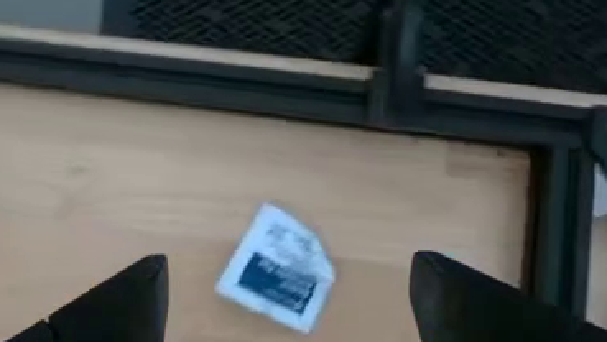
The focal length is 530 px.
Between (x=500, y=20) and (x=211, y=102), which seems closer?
(x=211, y=102)

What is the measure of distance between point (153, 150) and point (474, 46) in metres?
0.38

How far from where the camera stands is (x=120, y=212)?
0.817 ft

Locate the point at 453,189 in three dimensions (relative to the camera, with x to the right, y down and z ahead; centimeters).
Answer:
(6.9, 0.9, 26.3)

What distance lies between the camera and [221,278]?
0.25 m

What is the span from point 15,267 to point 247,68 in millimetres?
147

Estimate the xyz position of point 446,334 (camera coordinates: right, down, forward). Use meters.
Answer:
(0.024, 0.028, 0.093)

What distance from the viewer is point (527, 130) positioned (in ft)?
0.84

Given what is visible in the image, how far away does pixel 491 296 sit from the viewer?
8.5 cm

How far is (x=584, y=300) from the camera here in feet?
0.80

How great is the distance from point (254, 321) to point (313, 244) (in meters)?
0.05

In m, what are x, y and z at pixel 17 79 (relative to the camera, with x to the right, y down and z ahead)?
(-0.138, -0.044, 0.242)

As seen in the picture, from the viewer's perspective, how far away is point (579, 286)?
0.802 feet

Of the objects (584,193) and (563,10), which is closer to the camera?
(584,193)

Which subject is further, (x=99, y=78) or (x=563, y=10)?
(x=563, y=10)

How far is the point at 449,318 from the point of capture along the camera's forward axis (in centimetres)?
9.2

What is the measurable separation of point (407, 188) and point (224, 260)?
0.09 meters

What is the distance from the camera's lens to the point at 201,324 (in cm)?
24.6

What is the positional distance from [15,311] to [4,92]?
0.355 feet

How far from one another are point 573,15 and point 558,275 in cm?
38.4

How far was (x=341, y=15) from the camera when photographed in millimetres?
530
